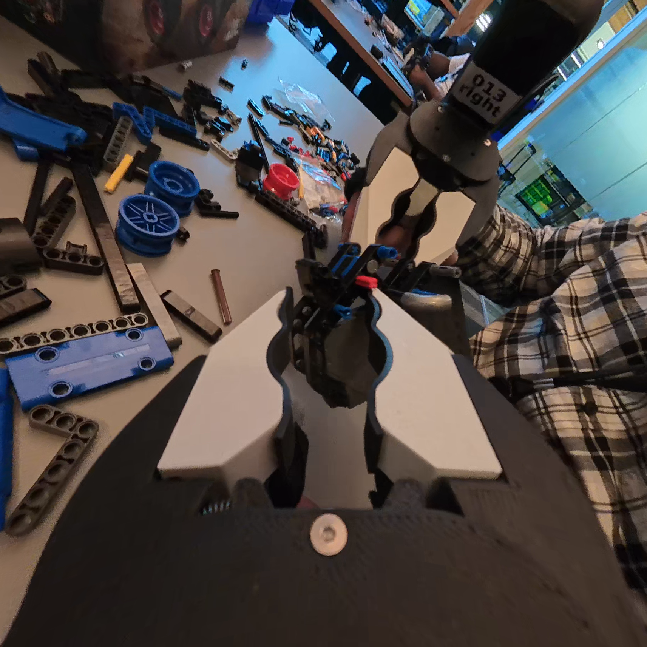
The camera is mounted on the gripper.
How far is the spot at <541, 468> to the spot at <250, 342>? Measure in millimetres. roughly 82 mm
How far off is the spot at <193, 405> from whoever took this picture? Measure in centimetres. roughly 7.7 cm
